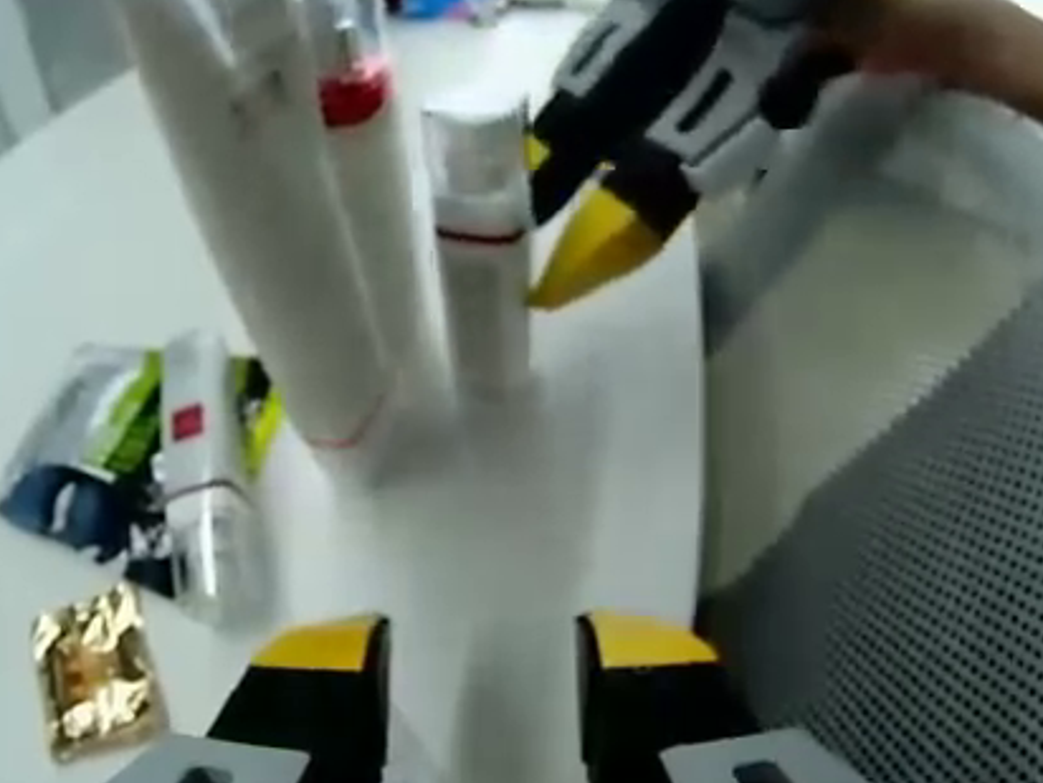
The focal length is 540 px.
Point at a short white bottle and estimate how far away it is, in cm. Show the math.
Pixel: (484, 247)
Endpoints: (442, 254), (530, 248)
Size in the image = √((530 - 442)² + (254 - 248)²) = 88 px
Real size ≈ 2.7 cm
Depth = focal length · real size / size in the image = 540 · 2.7 / 88 = 16.6 cm
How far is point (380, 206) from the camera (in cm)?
15.7
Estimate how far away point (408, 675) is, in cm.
15.1
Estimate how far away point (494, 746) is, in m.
0.135
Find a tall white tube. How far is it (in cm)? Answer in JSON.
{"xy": [267, 196], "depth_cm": 10.3}
